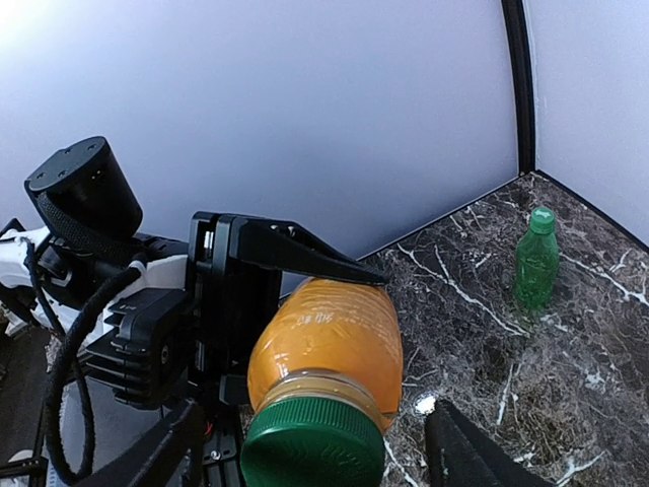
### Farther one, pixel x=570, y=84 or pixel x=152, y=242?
pixel x=570, y=84

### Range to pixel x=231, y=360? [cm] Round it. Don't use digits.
eighteen centimetres

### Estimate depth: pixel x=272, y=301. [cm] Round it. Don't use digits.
twenty centimetres

